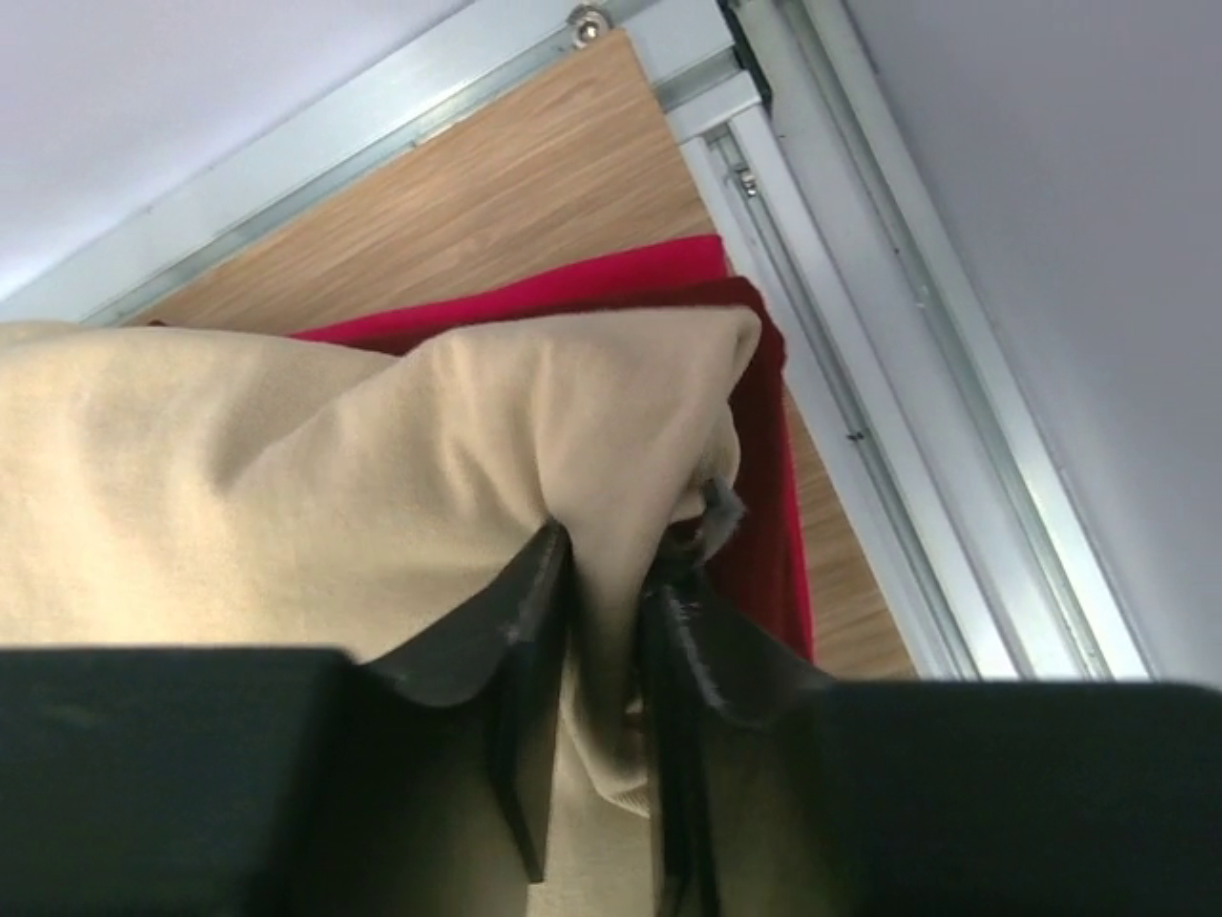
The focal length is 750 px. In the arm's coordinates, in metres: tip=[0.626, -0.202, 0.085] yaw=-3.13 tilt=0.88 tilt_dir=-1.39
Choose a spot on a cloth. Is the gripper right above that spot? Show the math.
Cloth: pixel (757, 572)
Where the gripper would land: (599, 547)
Gap right in the picture ≈ 0.031 m
Gap up in the picture ≈ -0.007 m
Picture right, in the arm's axes = (cos(yaw), sin(yaw)) = (cos(-3.13), sin(-3.13)) = (-1.000, -0.012)
Picture up, in the arm's axes = (-sin(yaw), cos(yaw)) = (0.012, -1.000)
Move = gap right * picture right + gap up * picture up = 0.031 * (-1.000, -0.012) + (-0.007) * (0.012, -1.000) = (-0.031, 0.007) m
New position = tip + move = (0.626, -0.202) + (-0.031, 0.007) = (0.595, -0.195) m
Length of the move = sqrt((-0.031)^2 + 0.007^2) = 0.032 m
Lined up (within 0.02 m)? 0.032 >= 0.02, so no
